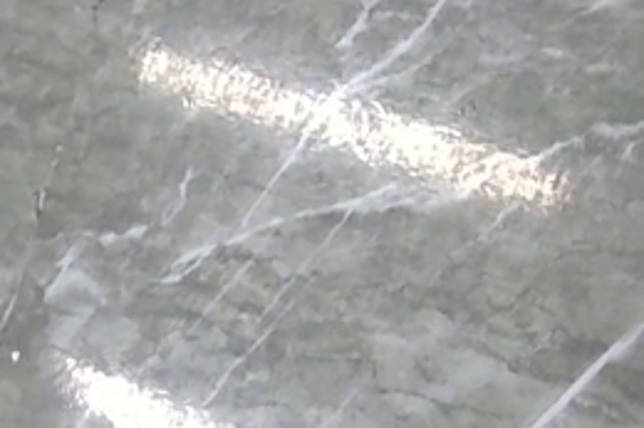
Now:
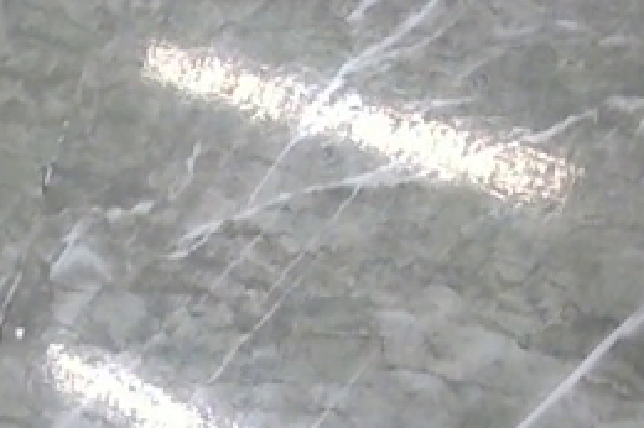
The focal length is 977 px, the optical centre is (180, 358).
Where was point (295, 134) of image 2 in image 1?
[286, 160]
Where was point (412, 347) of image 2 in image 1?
[404, 371]
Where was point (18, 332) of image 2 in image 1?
[14, 355]
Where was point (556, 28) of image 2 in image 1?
[542, 56]
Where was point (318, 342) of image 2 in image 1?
[311, 365]
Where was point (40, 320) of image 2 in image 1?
[36, 343]
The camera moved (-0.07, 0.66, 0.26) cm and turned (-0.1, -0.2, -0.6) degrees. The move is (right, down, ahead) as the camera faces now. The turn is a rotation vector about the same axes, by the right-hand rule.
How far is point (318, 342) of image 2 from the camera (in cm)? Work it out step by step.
Same point in image 1: (311, 365)
Lens distortion: small
Corrected for the turn = (311, 365) rotated by (0.1, 0.2, 0.6) degrees = (314, 365)
Disparity in y = 365 - 342 = 23 px
Pixels from centre = 365 - 358 = 7 px
Depth = (focal length * move down - pixels from centre * move ahead) / disparity = (977 * 0.66 - 7 * 0.26) / 23 = (644.82 - 1.82) / 23 = 643 / 23 = 28.0 cm
